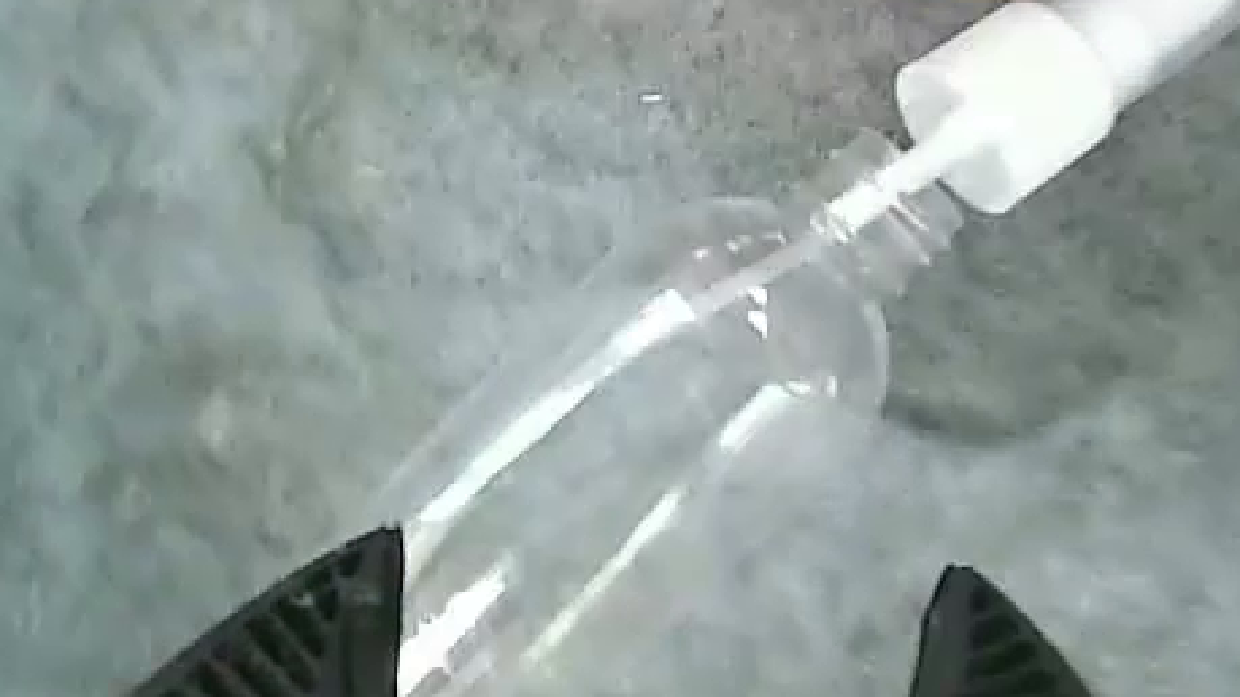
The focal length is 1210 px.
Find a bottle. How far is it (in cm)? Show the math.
Pixel: (722, 349)
Edges: (689, 212), (852, 454)
Apparent span = √((852 − 689)² + (454 − 212)²) = 292 px
Physical span ≈ 4.5 cm
Distance from the camera = focal length × physical span / apparent span = 1210 × 4.5 / 292 = 18.6 cm
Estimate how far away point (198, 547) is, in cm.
20.9
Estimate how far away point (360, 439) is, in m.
0.202
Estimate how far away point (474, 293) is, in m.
0.196
